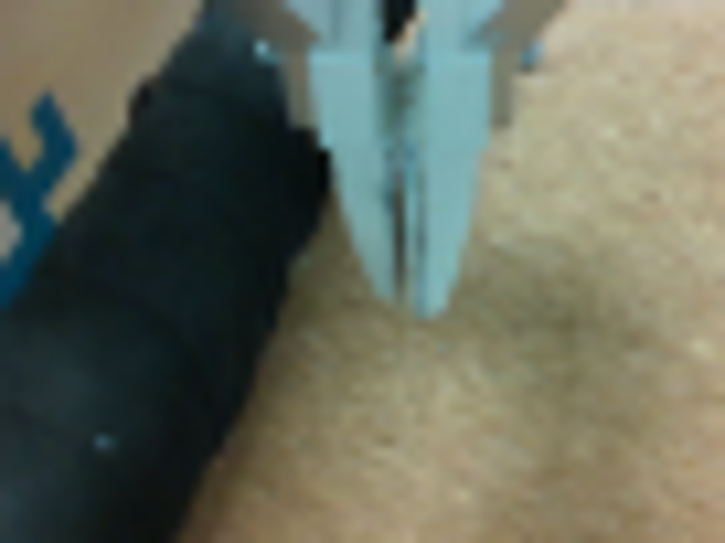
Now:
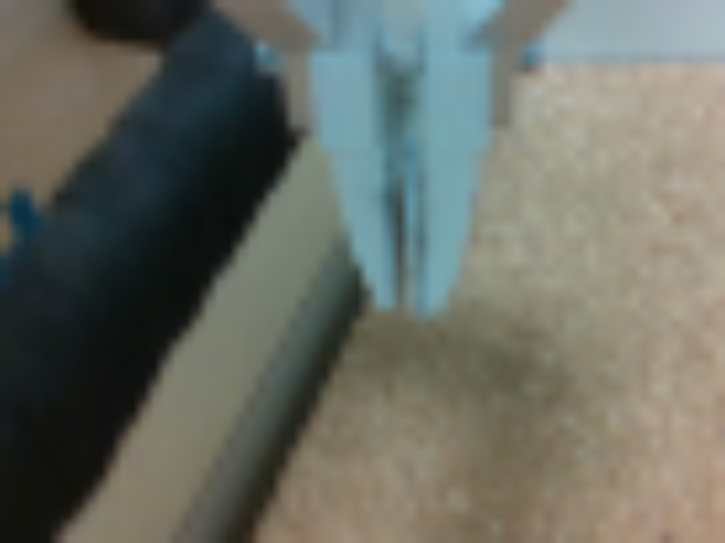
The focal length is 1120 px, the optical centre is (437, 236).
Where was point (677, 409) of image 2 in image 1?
[410, 326]
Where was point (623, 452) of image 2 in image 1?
[357, 366]
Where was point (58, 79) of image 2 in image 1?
out of view
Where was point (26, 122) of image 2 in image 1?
out of view
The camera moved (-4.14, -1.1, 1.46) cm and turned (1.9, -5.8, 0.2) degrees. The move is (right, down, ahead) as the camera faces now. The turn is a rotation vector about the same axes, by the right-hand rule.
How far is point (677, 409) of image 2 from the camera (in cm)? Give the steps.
Same point in image 1: (410, 326)
Lens distortion: small
Without the rotation = (410, 326) rotated by (-1.9, 5.8, -0.2) degrees = (524, 364)
Disparity in x = 524 − 677 = -153 px
Pixels from centre = 524 − 437 = 87 px
Depth = (focal length × move right − pixels from centre × move ahead) / disparity = (1120 × (-4.14) − 87 × 1.46) / (-153) = (-4636.8 − 127.02) / (-153) = -4763.82 / (-153) = 31.1 cm
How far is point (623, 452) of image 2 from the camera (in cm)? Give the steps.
Same point in image 1: (357, 366)
Lens distortion: small
Without the rotation = (357, 366) rotated by (-1.9, 5.8, -0.2) degrees = (471, 404)
Disparity in x = 471 − 623 = -152 px
Pixels from centre = 471 − 437 = 34 px
Depth = (focal length × move right − pixels from centre × move ahead) / disparity = (1120 × (-4.14) − 34 × 1.46) / (-152) = (-4636.8 − 49.64) / (-152) = -4686.44 / (-152) = 30.8 cm
